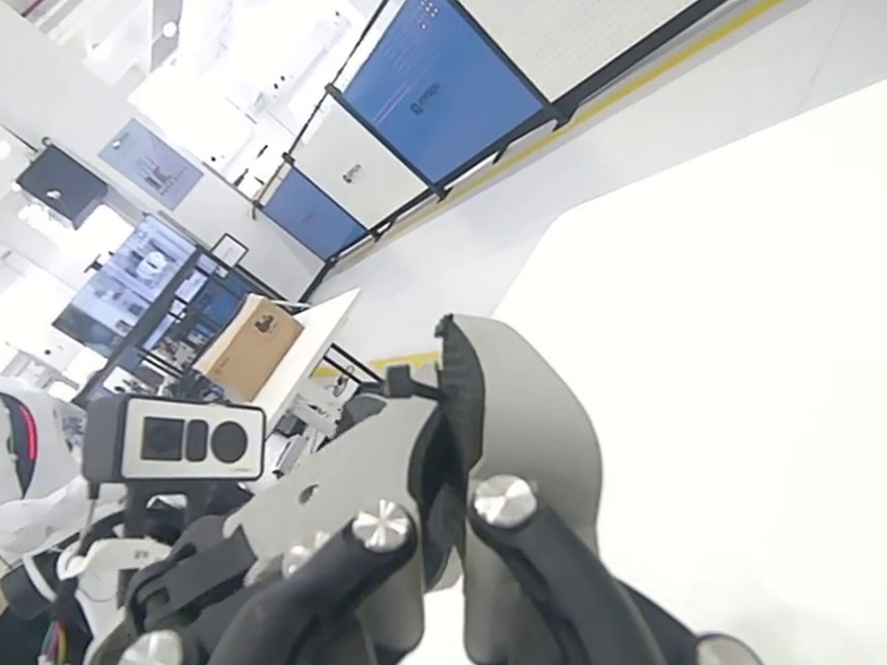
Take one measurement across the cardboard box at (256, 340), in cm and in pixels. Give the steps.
True size ≈ 30.3 cm
Endpoints: (221, 386), (282, 308)
Size in the image = sqrt((282 - 221)^2 + (386 - 308)^2) = 99 px
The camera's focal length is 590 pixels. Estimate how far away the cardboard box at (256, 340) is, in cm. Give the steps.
Depth = focal length * true size / size in the image = 590 * 30.3 / 99 = 180.6 cm
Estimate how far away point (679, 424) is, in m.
0.36
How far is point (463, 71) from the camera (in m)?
3.09
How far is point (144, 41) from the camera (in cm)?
483.9
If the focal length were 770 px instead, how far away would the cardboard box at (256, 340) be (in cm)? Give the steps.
Depth = focal length * true size / size in the image = 770 * 30.3 / 99 = 235.7 cm
